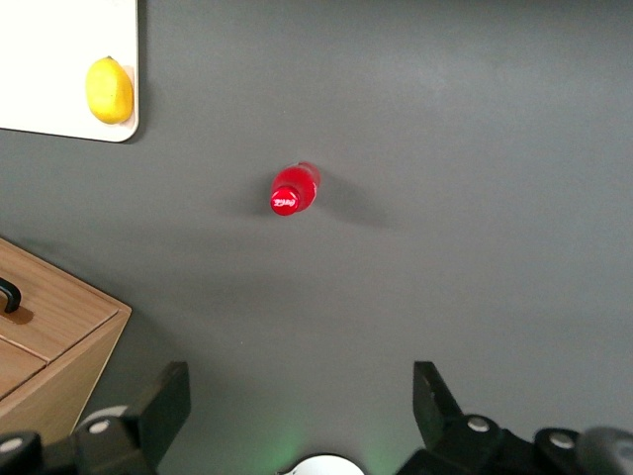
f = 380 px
i need the depth for the cabinet
In inches, please. -> Roughly 18.9 inches.
How much length does the lemon have (inches)? -> Roughly 3.2 inches.
Please report the distance between the lens and the lemon. In inches, please. -> Roughly 18.9 inches.
What's the distance to the red bottle from the camera position (inches)? -> Roughly 14.8 inches.
